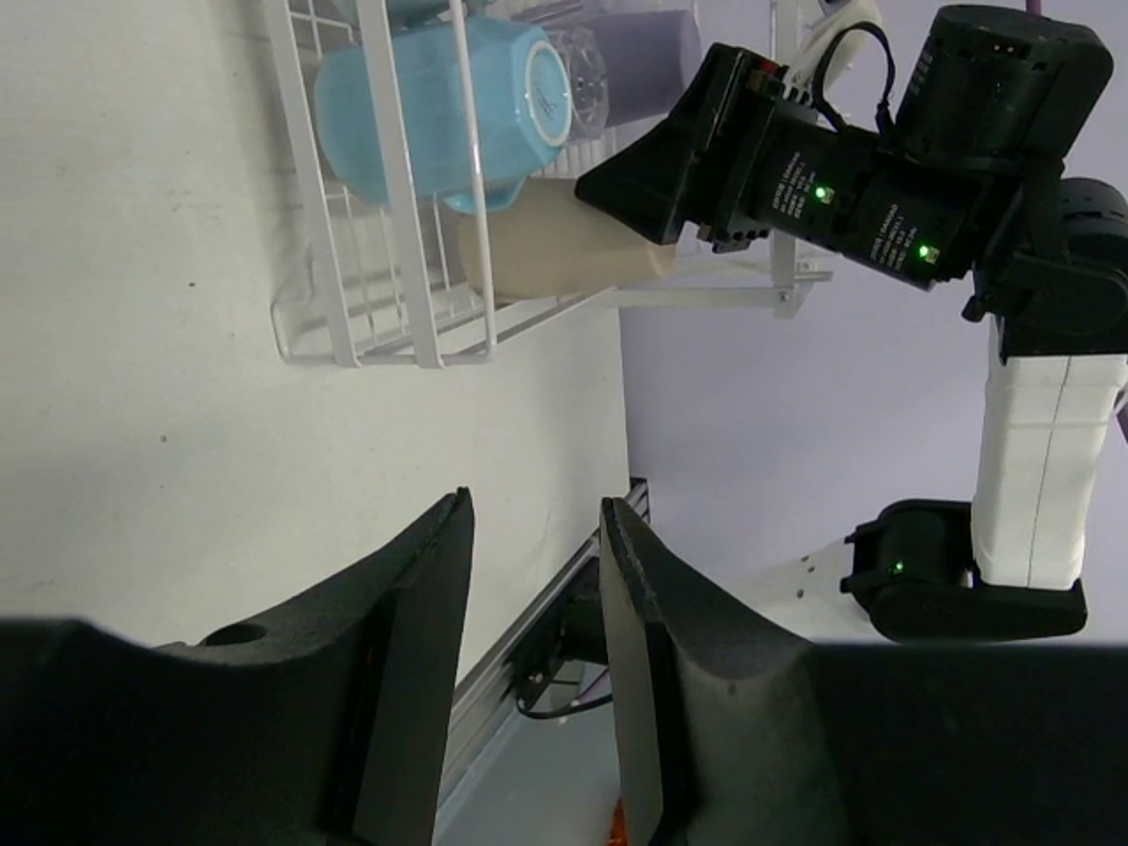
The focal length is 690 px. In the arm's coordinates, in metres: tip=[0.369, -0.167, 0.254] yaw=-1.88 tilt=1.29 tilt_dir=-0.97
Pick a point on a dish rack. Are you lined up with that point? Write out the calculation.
Dish rack: at (381, 295)
Spot straight below the gripper: left of the picture
Offset right in the picture ≈ 0.228 m
Offset up in the picture ≈ 0.099 m
Picture right, in the arm's axes = (cos(yaw), sin(yaw)) = (cos(-1.88), sin(-1.88)) = (-0.304, -0.953)
Picture up, in the arm's axes = (-sin(yaw), cos(yaw)) = (0.953, -0.304)
Move = offset right × picture right + offset up × picture up = 0.228 × (-0.304, -0.953) + 0.099 × (0.953, -0.304) = (0.025, -0.247) m
Goal = tip + move = (0.369, -0.167) + (0.025, -0.247) = (0.394, -0.414) m
Length of the move = √(0.025² + (-0.247)²) = 0.248 m
Lined up (within 0.02 m)? 0.248 ≥ 0.02, so no
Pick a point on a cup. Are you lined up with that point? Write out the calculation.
Cup: at (554, 247)
Spot straight below the gripper: left of the picture
Offset right in the picture ≈ 0.260 m
Offset up in the picture ≈ 0.127 m
Picture right, in the arm's axes = (cos(yaw), sin(yaw)) = (cos(-1.88), sin(-1.88)) = (-0.304, -0.953)
Picture up, in the arm's axes = (-sin(yaw), cos(yaw)) = (0.953, -0.304)
Move = offset right × picture right + offset up × picture up = 0.260 × (-0.304, -0.953) + 0.127 × (0.953, -0.304) = (0.042, -0.286) m
Goal = tip + move = (0.369, -0.167) + (0.042, -0.286) = (0.411, -0.453) m
Length of the move = √(0.042² + (-0.286)²) = 0.289 m
Lined up (within 0.02 m)? 0.289 ≥ 0.02, so no
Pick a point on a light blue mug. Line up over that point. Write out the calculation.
Light blue mug: at (522, 97)
Spot straight below the gripper: left of the picture
Offset right in the picture ≈ 0.142 m
Offset up in the picture ≈ 0.164 m
Picture right, in the arm's axes = (cos(yaw), sin(yaw)) = (cos(-1.88), sin(-1.88)) = (-0.304, -0.953)
Picture up, in the arm's axes = (-sin(yaw), cos(yaw)) = (0.953, -0.304)
Move = offset right × picture right + offset up × picture up = 0.142 × (-0.304, -0.953) + 0.164 × (0.953, -0.304) = (0.113, -0.185) m
Goal = tip + move = (0.369, -0.167) + (0.113, -0.185) = (0.482, -0.352) m
Length of the move = √(0.113² + (-0.185)²) = 0.217 m
Lined up to begin with (within 0.02 m)? 0.217 ≥ 0.02, so no
